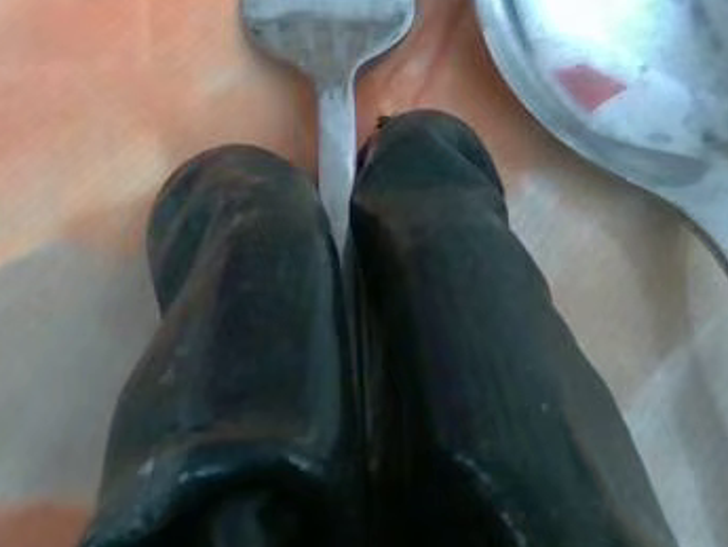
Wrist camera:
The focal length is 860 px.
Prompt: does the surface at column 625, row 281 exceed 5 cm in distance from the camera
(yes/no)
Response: Yes.

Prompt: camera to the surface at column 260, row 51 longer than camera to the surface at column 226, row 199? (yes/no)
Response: Yes.

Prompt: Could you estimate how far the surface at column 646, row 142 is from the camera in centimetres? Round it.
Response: 10

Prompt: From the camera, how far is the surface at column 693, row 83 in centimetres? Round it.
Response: 10

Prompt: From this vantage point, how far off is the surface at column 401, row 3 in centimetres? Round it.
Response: 11

